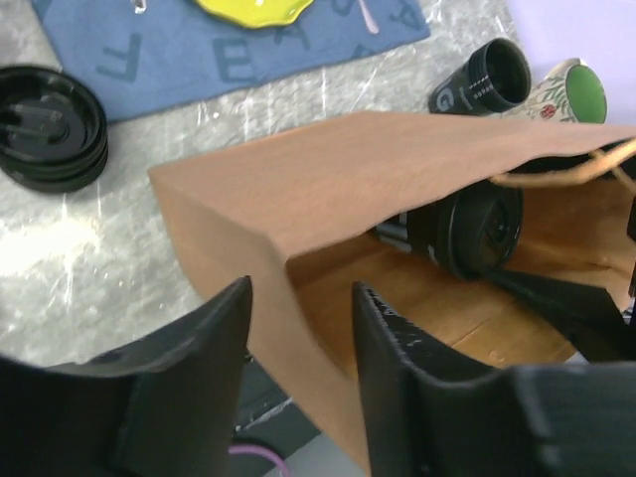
The side-to-side move that centers the gripper on the yellow plate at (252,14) is 7.6 cm to the left.
Looking down the gripper's axis, the fingertips are behind the yellow plate by 42.3 cm.
